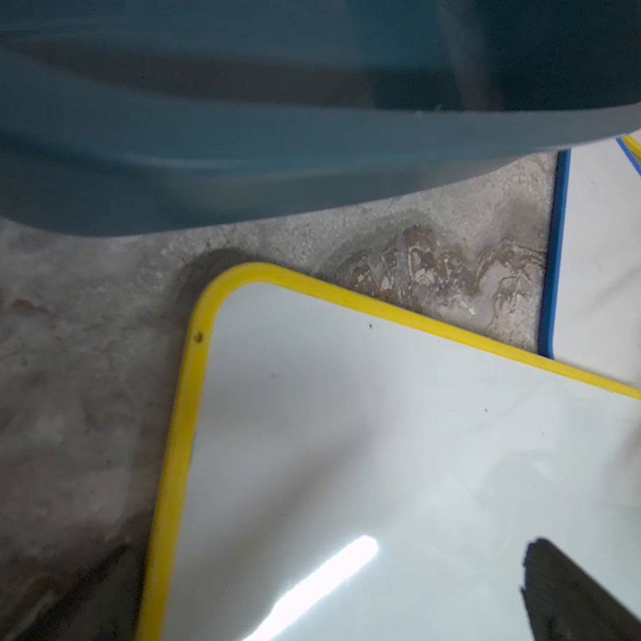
Horizontal centring check: should the blue-rimmed whiteboard at (633, 318) move left or right, with the camera held still?
Answer:
left
which way do i move the gripper sideways to line up with the board at (384, 447)?
Answer:
right
In camera depth, does carrying the blue-rimmed whiteboard at (633, 318) to the board at (384, 447) take it farther from the lens or closer to the lens?
Answer:
closer
